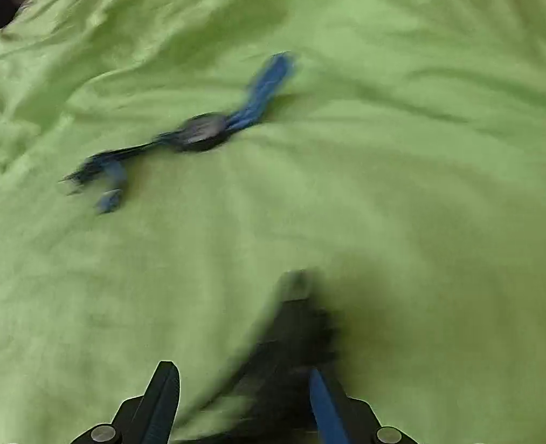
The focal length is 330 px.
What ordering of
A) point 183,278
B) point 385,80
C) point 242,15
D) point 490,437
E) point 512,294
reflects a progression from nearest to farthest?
point 490,437, point 512,294, point 183,278, point 385,80, point 242,15

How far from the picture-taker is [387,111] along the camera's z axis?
8.67 inches

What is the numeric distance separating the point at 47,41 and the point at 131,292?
1.066 ft

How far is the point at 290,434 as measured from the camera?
10.7 cm

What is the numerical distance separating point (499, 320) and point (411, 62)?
0.599 ft

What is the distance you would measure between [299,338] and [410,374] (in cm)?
5.6

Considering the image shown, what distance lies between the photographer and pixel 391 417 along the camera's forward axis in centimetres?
11.7

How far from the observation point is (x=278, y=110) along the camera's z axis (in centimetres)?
25.4

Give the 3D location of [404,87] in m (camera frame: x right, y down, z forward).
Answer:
(0.096, -0.102, 0.217)

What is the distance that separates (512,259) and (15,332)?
328 mm

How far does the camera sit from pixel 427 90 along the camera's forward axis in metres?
0.208

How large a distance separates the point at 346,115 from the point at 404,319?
15.1 centimetres

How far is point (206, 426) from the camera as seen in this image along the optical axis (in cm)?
13.2

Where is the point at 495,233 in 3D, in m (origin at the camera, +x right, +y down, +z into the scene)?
(0.123, 0.000, 0.155)

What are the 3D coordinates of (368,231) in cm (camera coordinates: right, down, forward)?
(5.1, 0.4, 17.3)

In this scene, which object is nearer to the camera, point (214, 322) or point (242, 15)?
point (214, 322)

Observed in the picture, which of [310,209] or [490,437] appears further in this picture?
[310,209]

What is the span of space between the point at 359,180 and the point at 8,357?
10.68 inches

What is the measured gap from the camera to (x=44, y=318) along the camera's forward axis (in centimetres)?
18.4

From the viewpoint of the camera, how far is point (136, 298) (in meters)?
0.182

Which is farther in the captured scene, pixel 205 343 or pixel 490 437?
pixel 205 343

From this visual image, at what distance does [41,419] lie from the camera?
0.140 metres

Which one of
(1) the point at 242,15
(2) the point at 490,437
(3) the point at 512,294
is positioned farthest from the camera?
(1) the point at 242,15
